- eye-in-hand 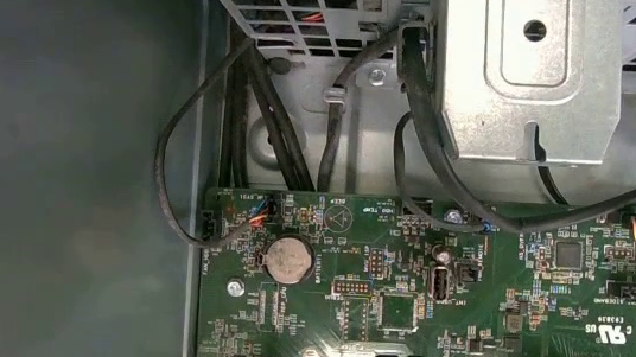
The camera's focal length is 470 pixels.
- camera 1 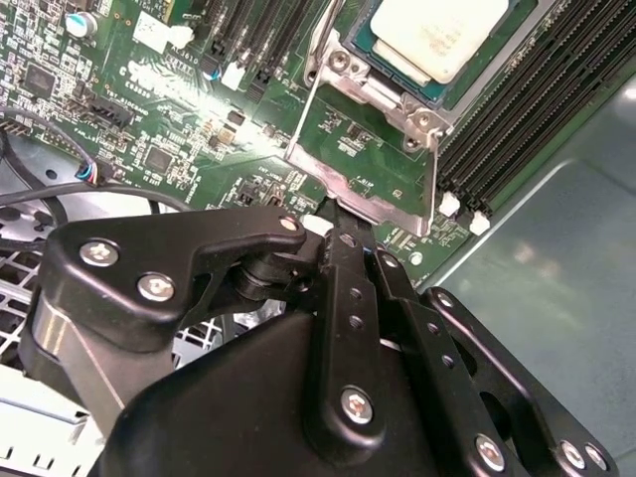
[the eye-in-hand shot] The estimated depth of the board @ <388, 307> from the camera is 20.7cm.
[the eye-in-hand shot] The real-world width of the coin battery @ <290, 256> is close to 2.3cm.
